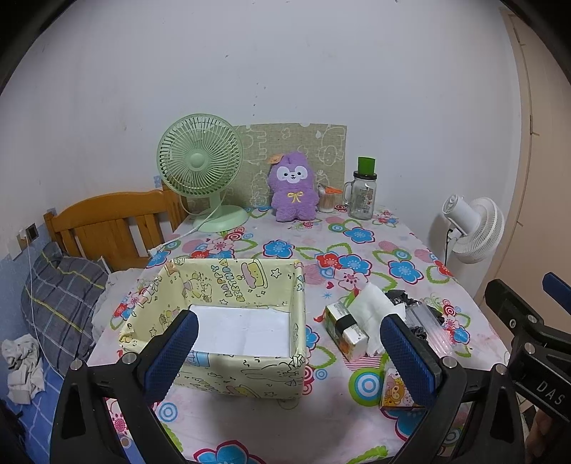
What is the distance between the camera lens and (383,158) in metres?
0.68

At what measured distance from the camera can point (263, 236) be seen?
0.56m

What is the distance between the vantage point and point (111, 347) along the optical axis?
9.71 inches

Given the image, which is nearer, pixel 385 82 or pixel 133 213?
pixel 385 82

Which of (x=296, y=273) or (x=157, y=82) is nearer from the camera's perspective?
(x=296, y=273)

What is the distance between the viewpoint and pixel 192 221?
657 millimetres

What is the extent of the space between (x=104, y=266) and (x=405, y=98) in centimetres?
141.8

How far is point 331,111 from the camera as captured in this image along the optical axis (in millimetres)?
602

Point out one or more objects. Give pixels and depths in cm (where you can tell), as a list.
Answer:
- cotton swab jar (327, 200): 67.4 cm
- glass mug jar (364, 195)
- purple plush toy (293, 187): 61.2 cm
- green desk fan (200, 168): 45.8 cm
- pale yellow cartoon-print fabric box (232, 286): 30.5 cm
- cartoon tissue pack (394, 391): 18.8 cm

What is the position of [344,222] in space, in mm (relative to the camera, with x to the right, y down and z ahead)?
(167, -78, 626)

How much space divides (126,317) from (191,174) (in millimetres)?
346

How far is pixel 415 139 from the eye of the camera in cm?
64.1

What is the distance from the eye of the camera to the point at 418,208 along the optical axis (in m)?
0.78

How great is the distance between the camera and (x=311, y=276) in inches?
16.48

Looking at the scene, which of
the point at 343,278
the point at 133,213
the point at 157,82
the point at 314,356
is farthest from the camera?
the point at 133,213

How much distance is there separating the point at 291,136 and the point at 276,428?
72.6 centimetres

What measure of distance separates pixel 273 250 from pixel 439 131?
791mm

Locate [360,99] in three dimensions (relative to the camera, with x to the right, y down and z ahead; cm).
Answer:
(24.2, -49.7, 57.7)
